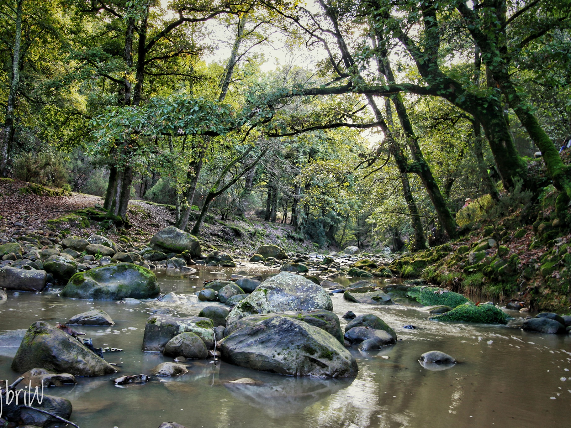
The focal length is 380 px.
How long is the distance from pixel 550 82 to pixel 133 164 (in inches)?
493

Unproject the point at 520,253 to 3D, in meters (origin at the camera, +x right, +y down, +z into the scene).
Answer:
(5.29, 0.89, 8.51)

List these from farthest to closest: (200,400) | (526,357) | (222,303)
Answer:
(222,303)
(526,357)
(200,400)

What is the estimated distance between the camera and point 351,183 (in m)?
14.8

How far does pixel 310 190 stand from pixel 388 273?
498 centimetres

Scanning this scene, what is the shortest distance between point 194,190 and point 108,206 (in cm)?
362

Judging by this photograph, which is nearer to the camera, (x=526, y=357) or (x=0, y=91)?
(x=526, y=357)

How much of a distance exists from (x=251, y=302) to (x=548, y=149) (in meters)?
7.51

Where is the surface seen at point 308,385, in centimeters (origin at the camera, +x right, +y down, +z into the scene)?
(20, 151, 332)

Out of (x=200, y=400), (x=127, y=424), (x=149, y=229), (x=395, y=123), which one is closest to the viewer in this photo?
(x=127, y=424)

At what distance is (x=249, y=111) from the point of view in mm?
8342

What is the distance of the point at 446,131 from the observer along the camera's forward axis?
47.9 feet

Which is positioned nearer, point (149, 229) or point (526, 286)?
point (526, 286)

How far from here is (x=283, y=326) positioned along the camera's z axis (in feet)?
12.8

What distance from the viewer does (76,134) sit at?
15.2 metres

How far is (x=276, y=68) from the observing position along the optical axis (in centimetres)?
2611

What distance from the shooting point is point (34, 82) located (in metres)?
16.2

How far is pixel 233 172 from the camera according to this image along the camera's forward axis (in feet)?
62.8

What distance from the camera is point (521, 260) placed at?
8.18 meters

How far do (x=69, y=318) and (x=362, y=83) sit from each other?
709cm

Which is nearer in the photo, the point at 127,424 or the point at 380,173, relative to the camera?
the point at 127,424

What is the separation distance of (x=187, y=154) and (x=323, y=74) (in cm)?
651

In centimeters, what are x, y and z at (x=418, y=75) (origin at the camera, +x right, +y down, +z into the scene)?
(412, -429, 1172)
